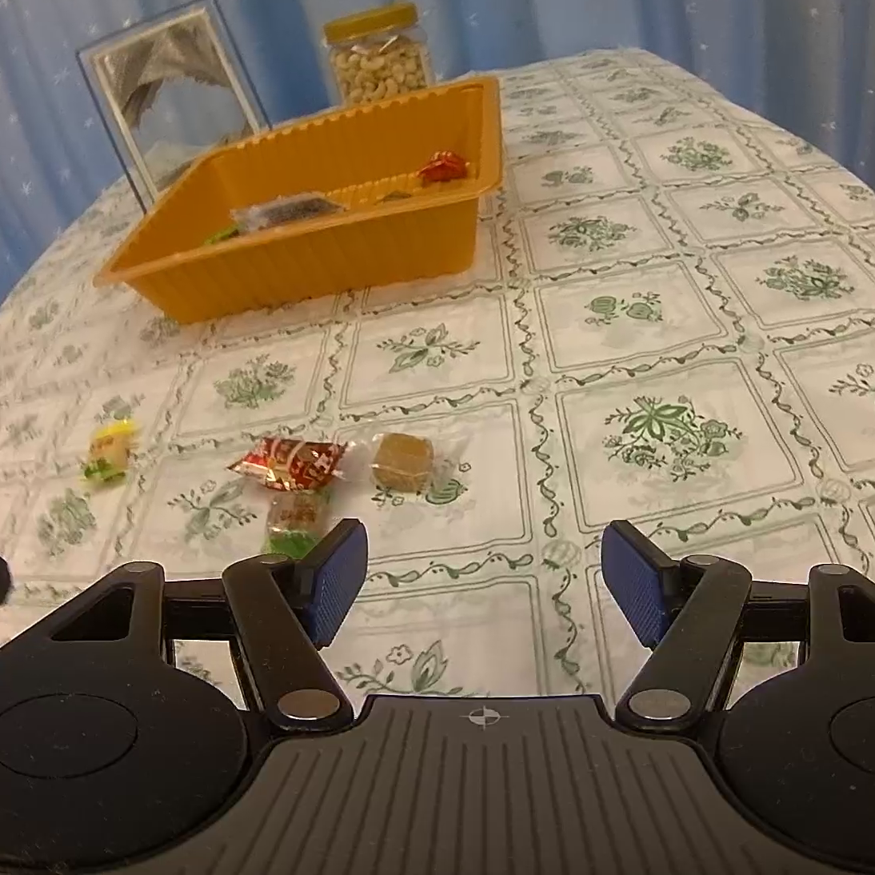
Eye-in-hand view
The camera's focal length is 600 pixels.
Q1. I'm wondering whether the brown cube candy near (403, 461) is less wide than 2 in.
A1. Yep

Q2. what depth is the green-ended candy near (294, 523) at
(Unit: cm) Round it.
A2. 21 cm

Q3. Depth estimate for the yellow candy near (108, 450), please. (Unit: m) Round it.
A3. 0.28 m

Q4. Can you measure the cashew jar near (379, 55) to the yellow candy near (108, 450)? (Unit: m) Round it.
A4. 0.43 m

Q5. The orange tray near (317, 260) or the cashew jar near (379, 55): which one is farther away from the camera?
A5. The cashew jar

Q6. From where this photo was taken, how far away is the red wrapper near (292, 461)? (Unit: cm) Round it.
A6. 23 cm

